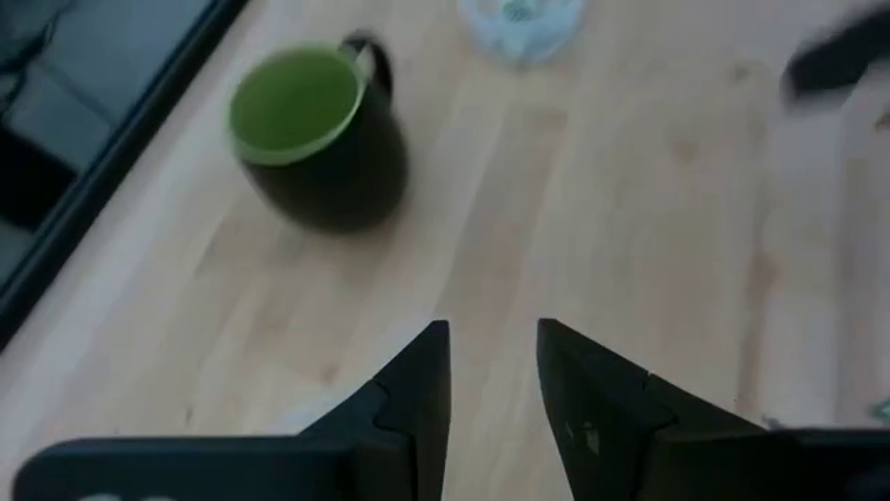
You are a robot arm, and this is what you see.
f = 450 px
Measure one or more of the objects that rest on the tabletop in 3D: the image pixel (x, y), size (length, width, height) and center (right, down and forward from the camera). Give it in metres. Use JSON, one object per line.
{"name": "black and green mug", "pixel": [314, 128], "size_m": [0.118, 0.091, 0.104], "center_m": [-0.073, -0.071, 0.302]}

